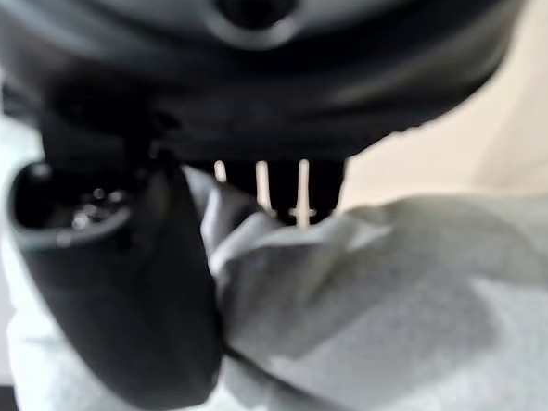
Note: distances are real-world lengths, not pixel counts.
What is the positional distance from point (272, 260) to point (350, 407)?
0.172 feet

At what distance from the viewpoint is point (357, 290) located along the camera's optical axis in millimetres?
96

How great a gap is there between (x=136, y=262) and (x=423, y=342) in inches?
3.48

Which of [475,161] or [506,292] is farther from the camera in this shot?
[475,161]

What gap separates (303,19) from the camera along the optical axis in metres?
0.04

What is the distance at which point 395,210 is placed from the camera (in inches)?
4.44

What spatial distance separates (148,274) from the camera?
0.211ft

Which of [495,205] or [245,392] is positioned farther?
[495,205]

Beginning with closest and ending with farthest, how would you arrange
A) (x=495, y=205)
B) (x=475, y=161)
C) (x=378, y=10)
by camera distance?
(x=378, y=10) → (x=495, y=205) → (x=475, y=161)

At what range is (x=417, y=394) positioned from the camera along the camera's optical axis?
0.275 ft

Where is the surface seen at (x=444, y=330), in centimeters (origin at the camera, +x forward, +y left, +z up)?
(8.9, -5.5, -4.1)

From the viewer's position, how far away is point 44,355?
99 mm

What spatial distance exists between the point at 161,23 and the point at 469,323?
114mm

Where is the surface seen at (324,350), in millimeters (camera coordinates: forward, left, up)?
(89, -16, -47)

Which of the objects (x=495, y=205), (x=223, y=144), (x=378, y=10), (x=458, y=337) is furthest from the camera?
(x=495, y=205)

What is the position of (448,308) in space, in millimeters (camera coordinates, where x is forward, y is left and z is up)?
(92, -58, -35)

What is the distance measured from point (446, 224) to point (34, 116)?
0.417 ft

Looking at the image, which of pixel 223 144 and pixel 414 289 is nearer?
pixel 223 144

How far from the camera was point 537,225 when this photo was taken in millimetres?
108

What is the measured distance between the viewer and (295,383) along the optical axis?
0.09 m

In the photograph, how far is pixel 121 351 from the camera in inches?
2.86

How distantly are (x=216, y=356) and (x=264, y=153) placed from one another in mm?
68

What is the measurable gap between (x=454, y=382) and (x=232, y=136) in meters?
0.10
